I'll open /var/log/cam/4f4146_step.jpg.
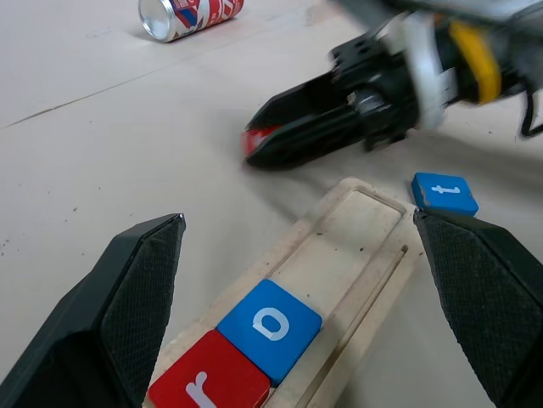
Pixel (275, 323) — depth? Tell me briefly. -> Around 13.0 centimeters.
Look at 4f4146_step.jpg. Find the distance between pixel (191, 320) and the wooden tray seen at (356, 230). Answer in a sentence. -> My estimate is 9.5 centimeters.
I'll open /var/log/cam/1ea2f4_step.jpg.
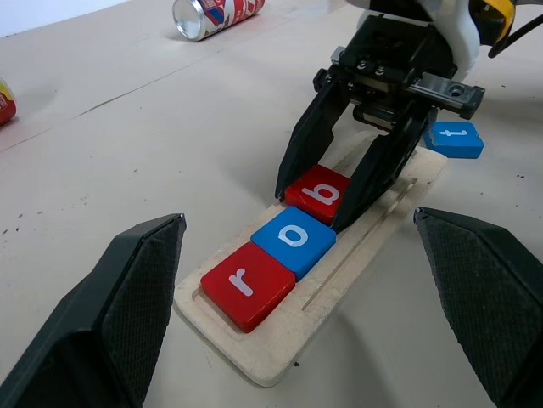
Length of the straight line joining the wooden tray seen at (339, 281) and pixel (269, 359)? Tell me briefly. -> Best guess: 4.5 centimeters.
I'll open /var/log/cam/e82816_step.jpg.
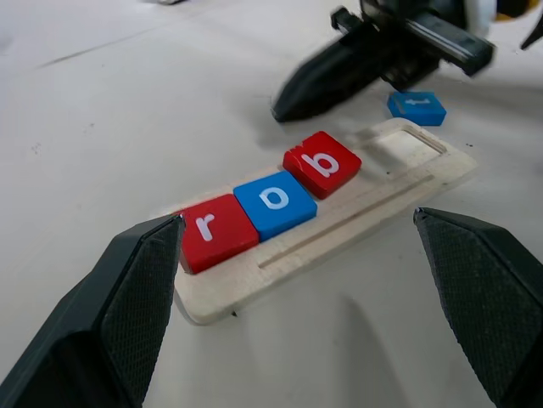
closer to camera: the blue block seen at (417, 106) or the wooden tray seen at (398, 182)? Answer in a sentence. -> The closer one is the wooden tray.
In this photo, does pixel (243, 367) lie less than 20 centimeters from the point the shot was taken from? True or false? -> True
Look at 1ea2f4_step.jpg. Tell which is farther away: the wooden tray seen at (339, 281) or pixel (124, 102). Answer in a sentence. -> I think pixel (124, 102).
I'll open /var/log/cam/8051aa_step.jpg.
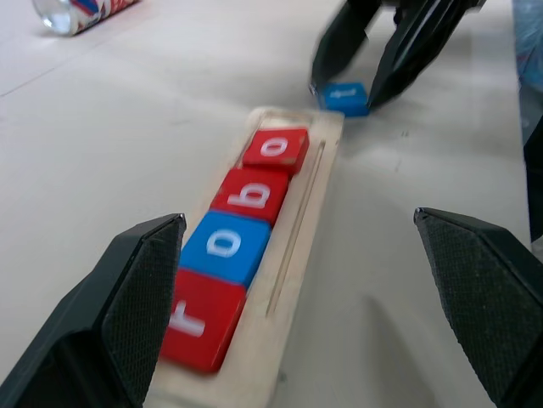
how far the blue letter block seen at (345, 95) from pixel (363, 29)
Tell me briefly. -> Somewhere around 4.0 centimeters.
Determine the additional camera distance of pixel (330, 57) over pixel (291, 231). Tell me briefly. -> About 3.9 centimeters further away.
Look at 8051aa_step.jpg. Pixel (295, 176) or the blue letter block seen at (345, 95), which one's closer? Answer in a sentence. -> That's pixel (295, 176).
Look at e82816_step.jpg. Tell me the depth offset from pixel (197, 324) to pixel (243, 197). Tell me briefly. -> Estimated 3.3 centimeters.
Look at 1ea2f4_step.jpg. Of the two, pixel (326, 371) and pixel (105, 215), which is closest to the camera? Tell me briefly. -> Going with pixel (326, 371).
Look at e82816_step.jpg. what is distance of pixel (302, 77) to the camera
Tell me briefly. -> About 17.6 centimeters.
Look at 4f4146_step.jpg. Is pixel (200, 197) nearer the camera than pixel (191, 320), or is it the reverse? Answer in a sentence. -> It looks like pixel (191, 320) is nearer.
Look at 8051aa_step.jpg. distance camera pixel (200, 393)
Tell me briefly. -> Around 10.6 centimeters.
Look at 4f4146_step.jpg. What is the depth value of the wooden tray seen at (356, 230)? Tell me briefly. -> About 18.0 centimeters.
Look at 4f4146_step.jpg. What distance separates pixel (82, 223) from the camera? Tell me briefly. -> 17.5 centimeters from the camera.
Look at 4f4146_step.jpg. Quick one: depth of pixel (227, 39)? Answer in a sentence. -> That's 39.1 centimeters.
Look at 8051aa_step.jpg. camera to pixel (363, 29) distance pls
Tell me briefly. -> Depth: 20.1 centimeters.
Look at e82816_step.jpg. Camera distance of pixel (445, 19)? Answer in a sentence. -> The depth is 16.2 centimeters.
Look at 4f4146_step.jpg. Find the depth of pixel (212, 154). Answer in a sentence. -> Its depth is about 22.4 centimeters.
